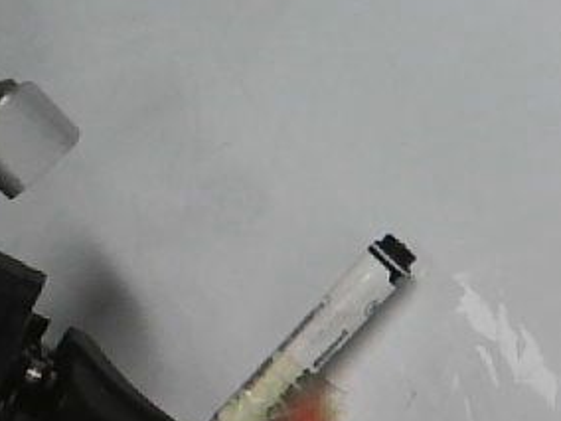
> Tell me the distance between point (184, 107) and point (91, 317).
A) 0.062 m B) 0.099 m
B) 0.099 m
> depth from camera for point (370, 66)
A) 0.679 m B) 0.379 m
B) 0.379 m
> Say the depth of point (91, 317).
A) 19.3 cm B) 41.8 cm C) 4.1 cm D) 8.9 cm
B) 41.8 cm
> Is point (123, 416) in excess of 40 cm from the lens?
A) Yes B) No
B) No
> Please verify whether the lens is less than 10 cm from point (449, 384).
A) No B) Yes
A) No
